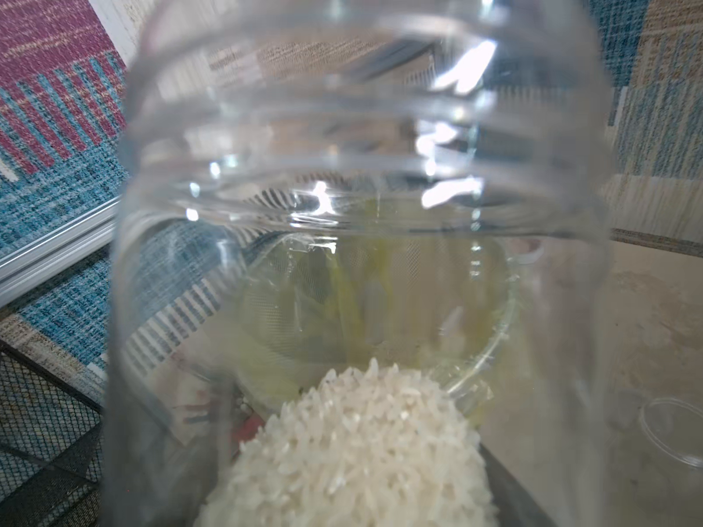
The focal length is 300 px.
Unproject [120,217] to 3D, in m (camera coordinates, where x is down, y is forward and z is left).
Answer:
(-0.043, 0.283, 0.231)

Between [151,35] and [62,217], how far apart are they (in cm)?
21.6

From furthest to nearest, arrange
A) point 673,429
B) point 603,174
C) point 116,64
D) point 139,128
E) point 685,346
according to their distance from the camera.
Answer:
point 603,174 → point 685,346 → point 673,429 → point 116,64 → point 139,128

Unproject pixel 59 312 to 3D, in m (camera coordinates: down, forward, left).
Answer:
(0.054, 0.330, 0.342)

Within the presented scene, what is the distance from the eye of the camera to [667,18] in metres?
0.407

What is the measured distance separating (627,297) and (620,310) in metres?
0.027

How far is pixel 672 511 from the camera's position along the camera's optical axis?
0.319 m

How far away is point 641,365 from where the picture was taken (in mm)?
414

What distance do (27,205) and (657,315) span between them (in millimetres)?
815

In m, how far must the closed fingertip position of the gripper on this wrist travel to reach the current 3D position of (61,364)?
0.429

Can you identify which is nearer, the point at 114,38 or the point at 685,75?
the point at 114,38

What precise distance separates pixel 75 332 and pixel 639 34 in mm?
838

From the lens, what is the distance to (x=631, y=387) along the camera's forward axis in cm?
39.9

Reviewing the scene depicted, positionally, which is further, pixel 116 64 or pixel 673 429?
pixel 673 429

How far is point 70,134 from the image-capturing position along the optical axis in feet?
1.020

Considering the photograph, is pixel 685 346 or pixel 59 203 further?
pixel 685 346

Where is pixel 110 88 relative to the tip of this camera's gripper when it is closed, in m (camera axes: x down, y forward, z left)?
(-0.239, 0.229, 0.276)

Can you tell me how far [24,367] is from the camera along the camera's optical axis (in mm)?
314

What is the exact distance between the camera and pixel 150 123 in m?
0.288

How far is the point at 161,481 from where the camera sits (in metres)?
0.070

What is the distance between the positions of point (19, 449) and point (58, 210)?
0.264 m

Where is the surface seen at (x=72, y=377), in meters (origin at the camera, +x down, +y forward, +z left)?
(0.132, 0.351, 0.346)

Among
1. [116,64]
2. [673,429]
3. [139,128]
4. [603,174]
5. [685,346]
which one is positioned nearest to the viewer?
[139,128]

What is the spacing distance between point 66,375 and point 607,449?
648 mm

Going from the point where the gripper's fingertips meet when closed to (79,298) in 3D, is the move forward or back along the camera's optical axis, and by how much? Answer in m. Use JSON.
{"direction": "forward", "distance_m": 0.244}

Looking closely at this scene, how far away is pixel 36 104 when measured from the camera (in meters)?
0.284

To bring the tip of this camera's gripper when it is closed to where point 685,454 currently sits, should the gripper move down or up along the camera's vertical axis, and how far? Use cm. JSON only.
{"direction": "down", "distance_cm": 14.5}
